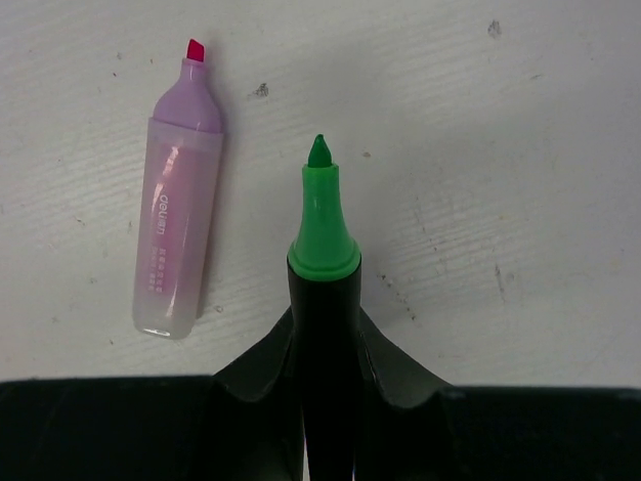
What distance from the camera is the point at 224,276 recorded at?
0.156 meters

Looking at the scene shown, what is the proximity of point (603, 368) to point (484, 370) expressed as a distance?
4.8cm

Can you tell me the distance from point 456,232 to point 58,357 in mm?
172

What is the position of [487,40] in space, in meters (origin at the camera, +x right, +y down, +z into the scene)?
(0.053, -0.063, 0.125)

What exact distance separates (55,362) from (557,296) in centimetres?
20.8

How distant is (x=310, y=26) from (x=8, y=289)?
155mm

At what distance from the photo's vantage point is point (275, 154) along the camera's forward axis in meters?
0.140

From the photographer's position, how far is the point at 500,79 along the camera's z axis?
5.05 inches

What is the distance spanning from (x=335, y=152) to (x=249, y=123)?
0.101 ft

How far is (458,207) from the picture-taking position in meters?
0.142

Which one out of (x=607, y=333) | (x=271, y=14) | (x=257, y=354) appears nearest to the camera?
(x=257, y=354)

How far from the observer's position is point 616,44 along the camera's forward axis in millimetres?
123

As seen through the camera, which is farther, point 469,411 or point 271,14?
point 271,14

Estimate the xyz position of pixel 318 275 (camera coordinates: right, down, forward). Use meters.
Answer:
(0.000, 0.007, 0.083)

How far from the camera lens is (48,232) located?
154 millimetres

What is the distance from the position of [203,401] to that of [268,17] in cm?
12.5

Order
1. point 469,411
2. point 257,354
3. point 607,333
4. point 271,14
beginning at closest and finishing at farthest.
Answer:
point 469,411, point 257,354, point 271,14, point 607,333

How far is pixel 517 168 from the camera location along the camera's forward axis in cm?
13.7

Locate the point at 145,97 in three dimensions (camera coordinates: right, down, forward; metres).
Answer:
(-0.059, -0.048, 0.137)

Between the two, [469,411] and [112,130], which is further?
[112,130]

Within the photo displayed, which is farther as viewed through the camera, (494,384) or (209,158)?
(494,384)

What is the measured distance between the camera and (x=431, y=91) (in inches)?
5.14

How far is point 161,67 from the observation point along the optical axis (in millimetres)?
133
